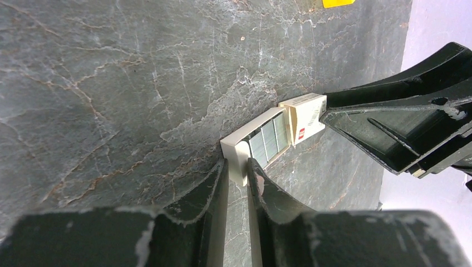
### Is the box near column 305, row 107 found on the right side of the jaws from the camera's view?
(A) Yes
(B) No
A

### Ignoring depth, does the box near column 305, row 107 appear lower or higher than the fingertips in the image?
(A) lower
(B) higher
B

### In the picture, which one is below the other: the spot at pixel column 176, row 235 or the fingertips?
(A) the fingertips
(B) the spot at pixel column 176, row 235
B

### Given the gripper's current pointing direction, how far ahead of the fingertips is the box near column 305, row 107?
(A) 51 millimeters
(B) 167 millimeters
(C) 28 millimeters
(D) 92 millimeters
A

